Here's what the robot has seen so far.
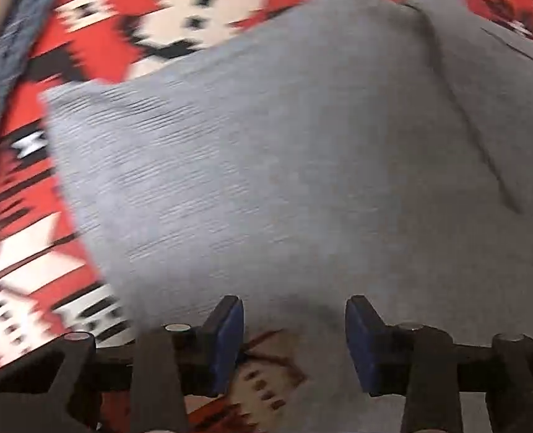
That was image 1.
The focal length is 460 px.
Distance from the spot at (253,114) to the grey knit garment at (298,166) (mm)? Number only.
38
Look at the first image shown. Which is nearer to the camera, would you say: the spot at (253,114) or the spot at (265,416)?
spot at (265,416)
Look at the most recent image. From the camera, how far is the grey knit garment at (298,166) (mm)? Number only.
241
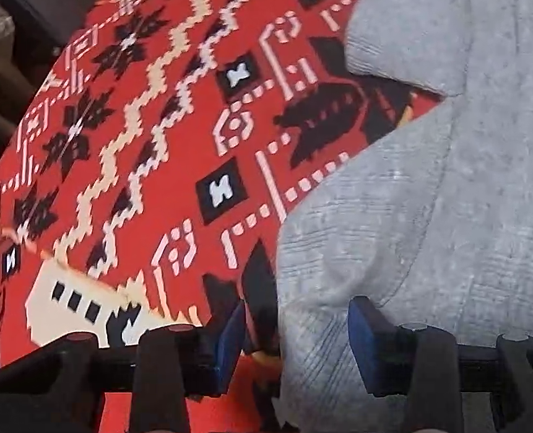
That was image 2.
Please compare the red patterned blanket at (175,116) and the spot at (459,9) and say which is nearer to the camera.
spot at (459,9)
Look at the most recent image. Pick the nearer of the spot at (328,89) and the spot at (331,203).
spot at (331,203)
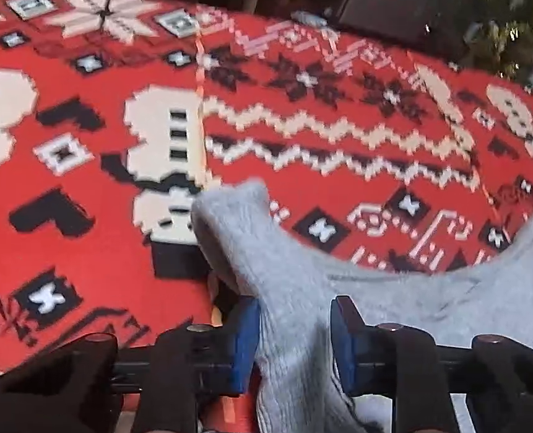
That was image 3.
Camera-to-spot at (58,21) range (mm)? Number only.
300
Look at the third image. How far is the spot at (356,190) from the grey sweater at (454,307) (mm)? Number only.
91
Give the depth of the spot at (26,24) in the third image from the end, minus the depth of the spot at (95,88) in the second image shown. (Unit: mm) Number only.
-106
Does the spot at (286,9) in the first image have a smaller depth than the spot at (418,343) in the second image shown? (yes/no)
No
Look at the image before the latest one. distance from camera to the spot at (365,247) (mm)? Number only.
174
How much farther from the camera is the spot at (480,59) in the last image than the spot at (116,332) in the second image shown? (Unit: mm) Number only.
1064
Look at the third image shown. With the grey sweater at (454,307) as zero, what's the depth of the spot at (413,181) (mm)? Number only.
68
